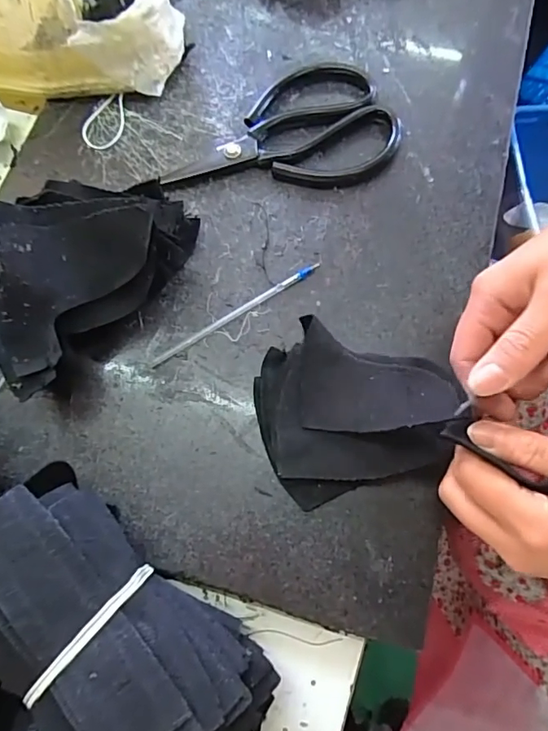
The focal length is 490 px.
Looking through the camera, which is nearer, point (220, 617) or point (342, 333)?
point (220, 617)

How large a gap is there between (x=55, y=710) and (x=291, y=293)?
24.6cm

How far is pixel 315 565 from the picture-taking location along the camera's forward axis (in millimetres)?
273

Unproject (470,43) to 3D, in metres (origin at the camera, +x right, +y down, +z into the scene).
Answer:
(0.155, -0.254, 0.389)

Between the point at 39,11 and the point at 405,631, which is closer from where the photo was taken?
the point at 405,631

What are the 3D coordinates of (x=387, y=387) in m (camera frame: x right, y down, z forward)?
(0.063, 0.013, 0.273)

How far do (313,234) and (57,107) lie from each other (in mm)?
221

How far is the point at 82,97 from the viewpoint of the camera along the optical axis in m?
0.373

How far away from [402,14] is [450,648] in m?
0.585

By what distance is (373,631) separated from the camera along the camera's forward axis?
263 mm

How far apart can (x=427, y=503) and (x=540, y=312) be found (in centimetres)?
12.5

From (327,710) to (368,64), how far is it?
1.433 feet

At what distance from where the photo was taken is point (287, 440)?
283 millimetres

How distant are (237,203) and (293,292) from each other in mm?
78

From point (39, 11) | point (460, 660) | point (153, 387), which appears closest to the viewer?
point (153, 387)

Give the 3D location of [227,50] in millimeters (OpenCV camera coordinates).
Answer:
(-36, -246, 388)

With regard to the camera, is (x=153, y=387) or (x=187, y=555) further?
(x=153, y=387)

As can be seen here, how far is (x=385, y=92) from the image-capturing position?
1.219 ft

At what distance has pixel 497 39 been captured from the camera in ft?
1.287

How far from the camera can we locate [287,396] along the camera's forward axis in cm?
29.3

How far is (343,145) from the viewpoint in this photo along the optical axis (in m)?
0.359

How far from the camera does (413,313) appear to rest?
31.8 cm

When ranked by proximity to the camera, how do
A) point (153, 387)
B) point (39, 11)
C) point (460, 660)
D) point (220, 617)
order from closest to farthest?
point (220, 617) < point (153, 387) < point (39, 11) < point (460, 660)
